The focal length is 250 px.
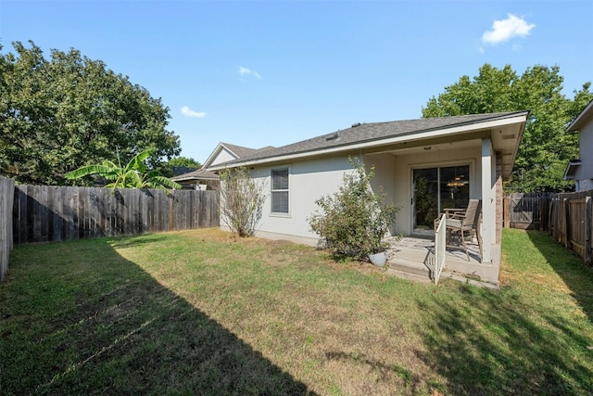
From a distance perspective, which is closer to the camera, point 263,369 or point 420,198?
point 263,369

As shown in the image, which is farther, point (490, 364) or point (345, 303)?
point (345, 303)

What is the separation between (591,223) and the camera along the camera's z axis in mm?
5910

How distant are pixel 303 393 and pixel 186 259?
205 inches

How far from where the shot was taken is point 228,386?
224cm

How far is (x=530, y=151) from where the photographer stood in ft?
68.2

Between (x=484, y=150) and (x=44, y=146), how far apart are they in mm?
20340

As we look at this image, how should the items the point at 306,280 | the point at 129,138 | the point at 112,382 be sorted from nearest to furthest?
the point at 112,382 < the point at 306,280 < the point at 129,138

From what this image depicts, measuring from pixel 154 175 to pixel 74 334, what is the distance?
1184 cm

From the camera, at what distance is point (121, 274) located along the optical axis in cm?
525

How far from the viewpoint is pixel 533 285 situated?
4.80m

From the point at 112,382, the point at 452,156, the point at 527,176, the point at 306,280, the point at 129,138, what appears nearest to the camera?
the point at 112,382

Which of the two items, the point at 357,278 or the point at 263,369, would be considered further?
the point at 357,278

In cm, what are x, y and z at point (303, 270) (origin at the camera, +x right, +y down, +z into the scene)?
(15, 160, 562)

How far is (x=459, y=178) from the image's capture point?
7555 millimetres

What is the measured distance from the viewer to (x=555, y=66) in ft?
75.5

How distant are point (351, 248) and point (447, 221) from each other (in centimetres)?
229

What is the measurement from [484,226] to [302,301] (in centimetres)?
406

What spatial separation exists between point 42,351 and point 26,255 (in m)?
6.02

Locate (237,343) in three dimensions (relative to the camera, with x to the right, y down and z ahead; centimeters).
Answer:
(-67, 166, 290)

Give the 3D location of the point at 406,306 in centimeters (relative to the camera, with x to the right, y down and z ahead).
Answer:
(166, 164, 384)

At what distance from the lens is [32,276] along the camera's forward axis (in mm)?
4969

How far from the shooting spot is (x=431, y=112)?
26141 mm
